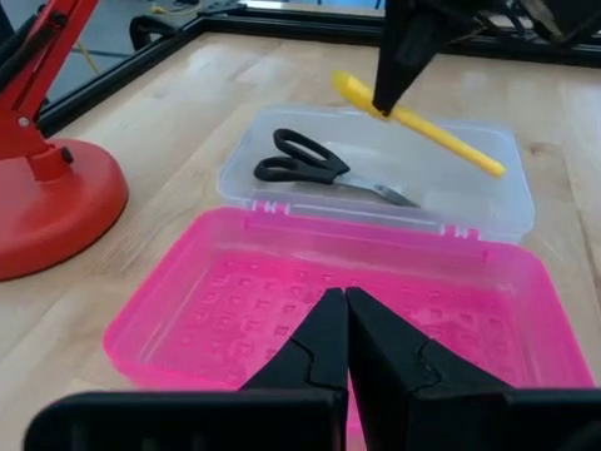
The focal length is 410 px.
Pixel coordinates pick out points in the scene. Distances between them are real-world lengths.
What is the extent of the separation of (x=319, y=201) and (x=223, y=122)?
0.191m

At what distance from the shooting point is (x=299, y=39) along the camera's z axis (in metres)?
0.603

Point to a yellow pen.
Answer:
(420, 123)

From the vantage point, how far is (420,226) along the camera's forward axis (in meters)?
0.267

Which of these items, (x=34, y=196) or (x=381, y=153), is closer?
(x=34, y=196)

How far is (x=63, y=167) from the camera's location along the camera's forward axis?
314mm

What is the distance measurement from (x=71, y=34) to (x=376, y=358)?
0.309m

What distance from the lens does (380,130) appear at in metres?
0.398

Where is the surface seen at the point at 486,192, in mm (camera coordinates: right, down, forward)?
(151, -27, 328)

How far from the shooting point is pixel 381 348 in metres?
0.072

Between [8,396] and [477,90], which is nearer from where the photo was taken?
[8,396]

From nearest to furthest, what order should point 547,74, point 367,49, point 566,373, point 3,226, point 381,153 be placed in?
point 566,373 → point 3,226 → point 381,153 → point 547,74 → point 367,49

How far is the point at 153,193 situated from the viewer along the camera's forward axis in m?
0.344

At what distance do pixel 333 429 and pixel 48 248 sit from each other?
0.301 metres

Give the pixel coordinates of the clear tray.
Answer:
[498, 188]

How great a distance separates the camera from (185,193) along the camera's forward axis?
343mm

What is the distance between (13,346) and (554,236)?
1.196 feet

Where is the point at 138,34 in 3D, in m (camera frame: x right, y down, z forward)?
(-0.240, -0.283, 0.602)

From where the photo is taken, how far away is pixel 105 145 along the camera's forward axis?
40.4 centimetres
